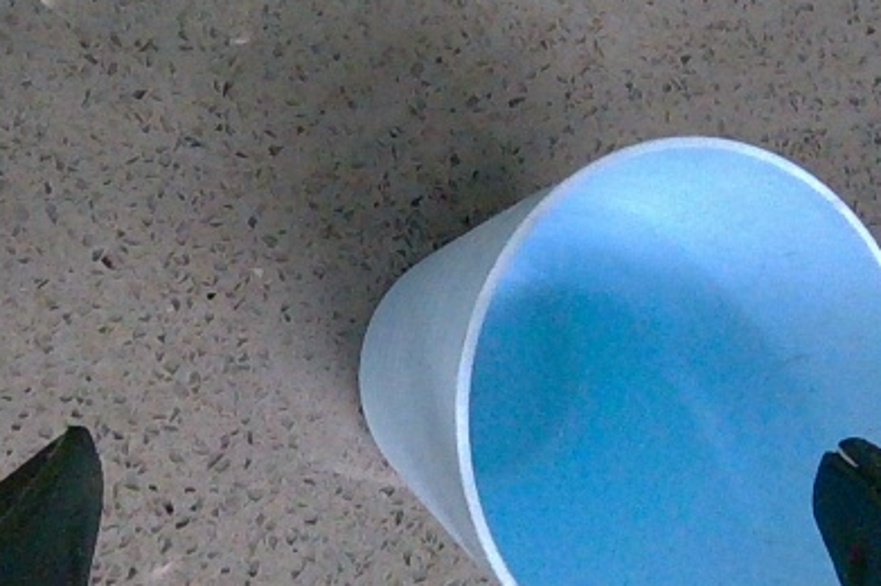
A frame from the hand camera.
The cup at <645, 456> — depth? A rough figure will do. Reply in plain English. Depth: 175 millimeters.
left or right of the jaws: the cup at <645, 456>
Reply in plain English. Right, judging by the image.
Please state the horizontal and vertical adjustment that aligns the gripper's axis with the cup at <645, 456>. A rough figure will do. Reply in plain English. Move the gripper 45 millimeters right and 49 millimeters down.
